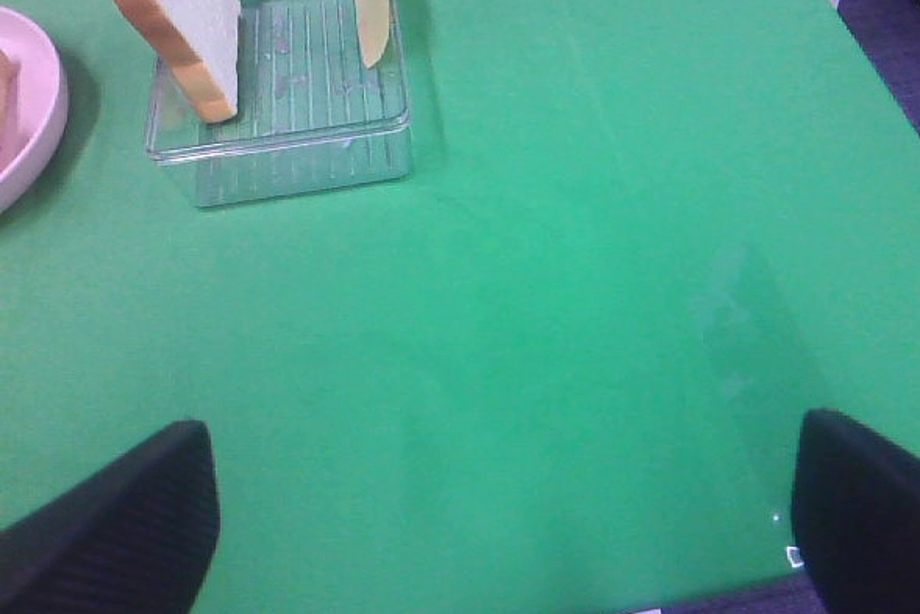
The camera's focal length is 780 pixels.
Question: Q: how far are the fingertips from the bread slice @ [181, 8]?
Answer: About 14.9in from the bread slice @ [181, 8].

